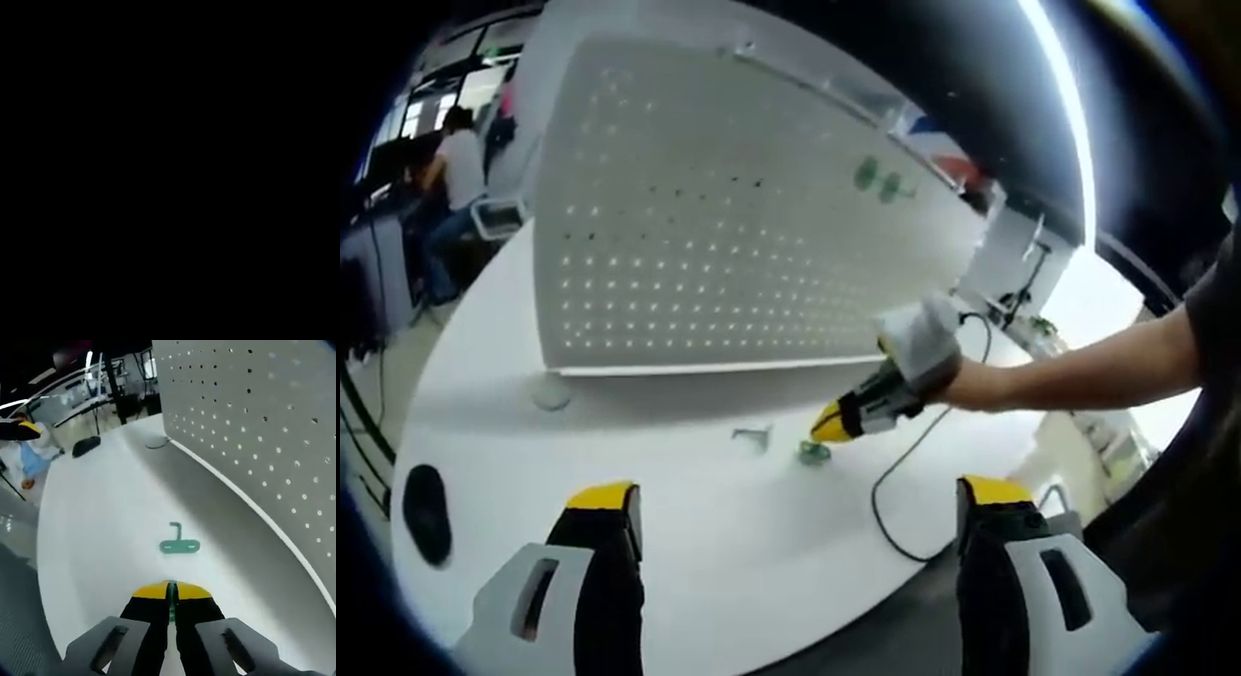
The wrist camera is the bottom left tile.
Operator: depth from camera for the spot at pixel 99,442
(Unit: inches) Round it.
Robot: ~15 inches
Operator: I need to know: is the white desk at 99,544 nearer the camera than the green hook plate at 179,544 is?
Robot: No
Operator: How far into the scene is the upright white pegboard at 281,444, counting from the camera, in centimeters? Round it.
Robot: ~11 centimeters
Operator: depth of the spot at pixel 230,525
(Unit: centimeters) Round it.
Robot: ~18 centimeters
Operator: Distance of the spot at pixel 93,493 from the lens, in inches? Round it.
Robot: ~10 inches
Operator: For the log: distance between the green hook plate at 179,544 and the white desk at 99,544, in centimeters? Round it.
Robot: ~11 centimeters
